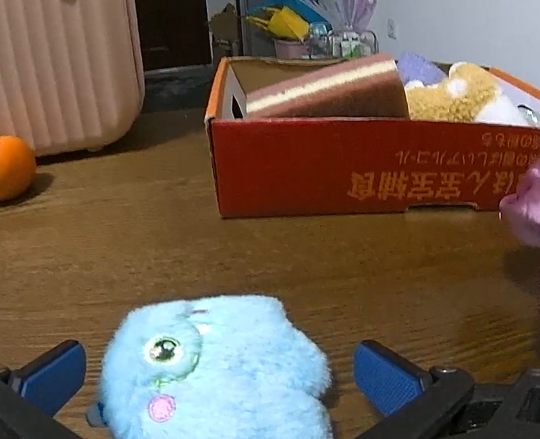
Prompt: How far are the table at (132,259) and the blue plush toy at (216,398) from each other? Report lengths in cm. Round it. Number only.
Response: 14

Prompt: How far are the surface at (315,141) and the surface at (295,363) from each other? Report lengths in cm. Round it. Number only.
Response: 15

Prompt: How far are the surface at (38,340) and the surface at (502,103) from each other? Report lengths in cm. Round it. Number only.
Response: 36

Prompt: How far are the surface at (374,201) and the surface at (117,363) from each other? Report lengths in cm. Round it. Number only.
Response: 20

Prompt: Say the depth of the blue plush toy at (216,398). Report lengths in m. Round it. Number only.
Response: 0.12

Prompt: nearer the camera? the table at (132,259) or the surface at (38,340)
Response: surface at (38,340)

